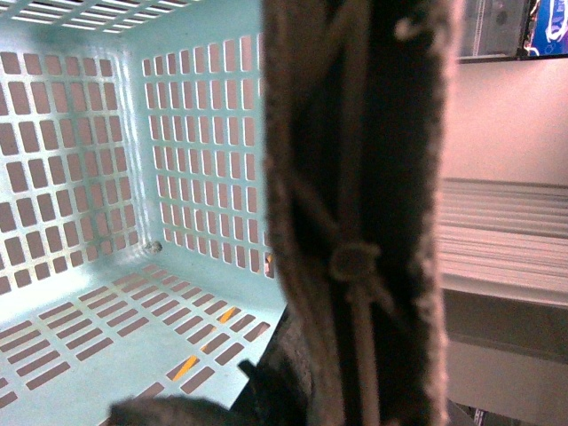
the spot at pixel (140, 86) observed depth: 0.295m
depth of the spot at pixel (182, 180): 0.308m
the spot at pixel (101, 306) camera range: 0.287m
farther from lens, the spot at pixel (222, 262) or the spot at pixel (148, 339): the spot at pixel (222, 262)
